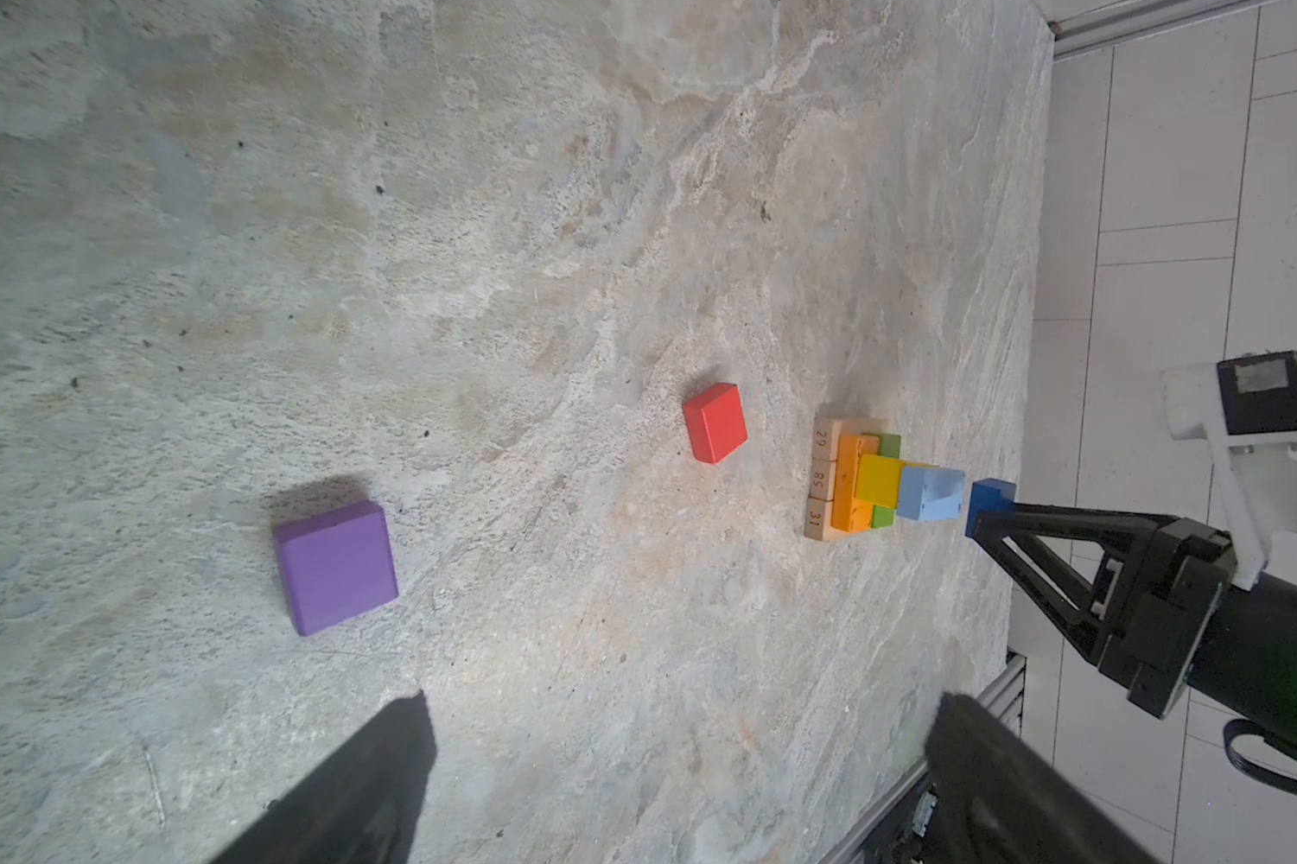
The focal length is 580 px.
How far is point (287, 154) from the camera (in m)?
0.177
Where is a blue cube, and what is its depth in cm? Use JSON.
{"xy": [990, 499], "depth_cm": 32.6}
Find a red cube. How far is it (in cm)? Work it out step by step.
Pixel: (716, 423)
Endpoints: (707, 388), (725, 457)
Apparent size = √((725 - 707)² + (457 - 388)²) = 71 px
Actual size ≈ 3.5 cm
Depth = focal length × actual size / apparent size = 580 × 3.5 / 71 = 28.6 cm
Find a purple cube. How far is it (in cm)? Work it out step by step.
Pixel: (336, 568)
Endpoints: (323, 514), (353, 617)
Apparent size = √((353 - 323)² + (617 - 514)²) = 107 px
Actual size ≈ 3.3 cm
Depth = focal length × actual size / apparent size = 580 × 3.3 / 107 = 17.9 cm
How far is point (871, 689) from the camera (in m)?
0.475
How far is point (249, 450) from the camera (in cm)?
17.6
